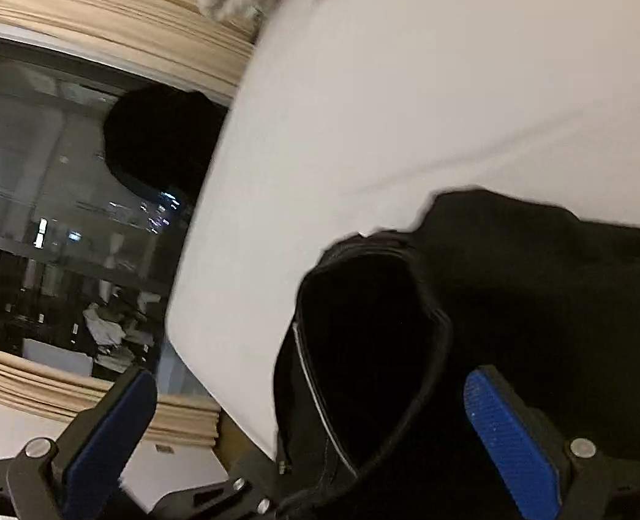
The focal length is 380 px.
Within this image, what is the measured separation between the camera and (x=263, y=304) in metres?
0.56

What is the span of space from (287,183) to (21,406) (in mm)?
2099

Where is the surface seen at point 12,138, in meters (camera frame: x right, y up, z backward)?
(-2.259, 0.893, -1.980)

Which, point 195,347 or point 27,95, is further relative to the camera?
point 27,95

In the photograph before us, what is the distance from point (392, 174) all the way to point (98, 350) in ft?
11.65

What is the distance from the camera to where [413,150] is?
0.35m

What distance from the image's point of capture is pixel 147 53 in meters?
1.98

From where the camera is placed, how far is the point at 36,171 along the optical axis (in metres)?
2.17

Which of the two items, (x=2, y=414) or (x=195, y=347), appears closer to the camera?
(x=195, y=347)

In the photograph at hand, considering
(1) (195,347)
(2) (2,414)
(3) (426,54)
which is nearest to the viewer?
(3) (426,54)

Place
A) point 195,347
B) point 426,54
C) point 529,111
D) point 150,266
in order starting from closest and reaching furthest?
point 529,111 < point 426,54 < point 195,347 < point 150,266

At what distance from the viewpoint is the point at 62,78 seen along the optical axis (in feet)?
6.37

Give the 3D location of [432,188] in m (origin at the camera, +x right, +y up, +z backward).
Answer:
(0.098, 0.062, -0.313)

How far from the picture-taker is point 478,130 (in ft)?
0.92

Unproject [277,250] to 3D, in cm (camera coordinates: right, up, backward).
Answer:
(-6.5, 1.4, -57.5)

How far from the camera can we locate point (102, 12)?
1777 mm

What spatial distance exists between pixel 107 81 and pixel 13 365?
73.96 inches

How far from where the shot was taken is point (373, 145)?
41.7 cm

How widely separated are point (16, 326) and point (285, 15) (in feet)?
10.94

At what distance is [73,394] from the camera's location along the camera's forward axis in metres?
1.71

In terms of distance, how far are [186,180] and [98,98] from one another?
1.03 m

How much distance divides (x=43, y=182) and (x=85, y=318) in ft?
4.47

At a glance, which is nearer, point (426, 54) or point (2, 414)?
point (426, 54)
